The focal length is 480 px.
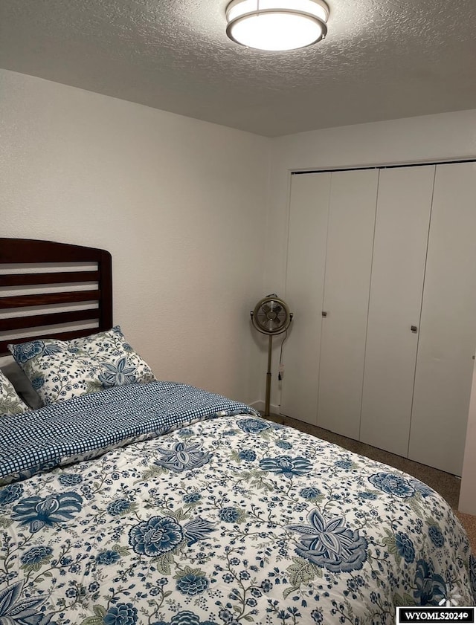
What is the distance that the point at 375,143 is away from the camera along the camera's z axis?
3.49 m

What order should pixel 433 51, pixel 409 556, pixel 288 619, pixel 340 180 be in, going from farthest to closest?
pixel 340 180
pixel 433 51
pixel 409 556
pixel 288 619

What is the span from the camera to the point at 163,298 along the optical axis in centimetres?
353

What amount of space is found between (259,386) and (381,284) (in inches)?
59.0

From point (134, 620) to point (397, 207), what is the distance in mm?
3063

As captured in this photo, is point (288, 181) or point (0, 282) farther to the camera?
point (288, 181)

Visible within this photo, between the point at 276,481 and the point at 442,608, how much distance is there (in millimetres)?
680

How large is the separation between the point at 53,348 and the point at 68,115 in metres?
1.36

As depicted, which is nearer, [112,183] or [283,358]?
[112,183]

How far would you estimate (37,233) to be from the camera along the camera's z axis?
9.22 ft

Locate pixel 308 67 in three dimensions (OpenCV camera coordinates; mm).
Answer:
(348, -1212, 2402)

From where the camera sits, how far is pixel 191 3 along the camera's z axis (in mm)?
1772

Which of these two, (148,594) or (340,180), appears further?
(340,180)

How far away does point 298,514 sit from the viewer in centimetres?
169

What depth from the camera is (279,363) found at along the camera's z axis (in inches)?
170

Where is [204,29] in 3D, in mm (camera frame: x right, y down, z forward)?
(-135, -1157, 1979)

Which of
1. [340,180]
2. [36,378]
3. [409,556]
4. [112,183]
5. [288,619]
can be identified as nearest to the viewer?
[288,619]

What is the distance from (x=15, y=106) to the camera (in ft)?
8.59

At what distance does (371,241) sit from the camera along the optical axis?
363 cm

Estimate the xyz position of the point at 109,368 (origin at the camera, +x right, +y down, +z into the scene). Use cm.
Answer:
(-72, 31, 271)

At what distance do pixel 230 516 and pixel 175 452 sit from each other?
510mm

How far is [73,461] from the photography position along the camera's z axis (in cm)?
198

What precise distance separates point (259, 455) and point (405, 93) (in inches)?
84.8
